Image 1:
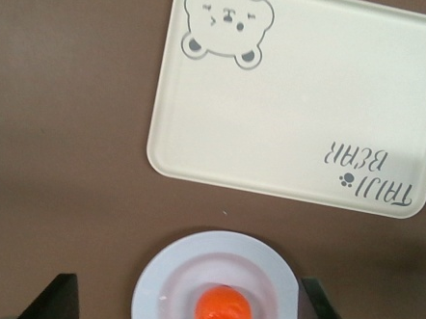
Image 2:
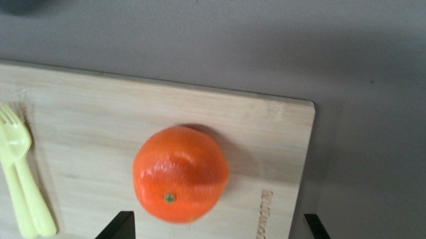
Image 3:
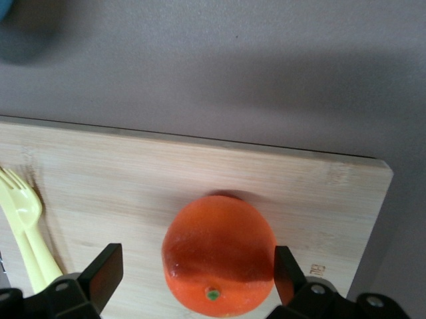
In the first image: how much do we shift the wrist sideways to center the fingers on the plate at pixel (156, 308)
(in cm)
6.3 cm left
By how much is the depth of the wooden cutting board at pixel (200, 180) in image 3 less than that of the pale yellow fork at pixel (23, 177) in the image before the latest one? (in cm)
9.7 cm
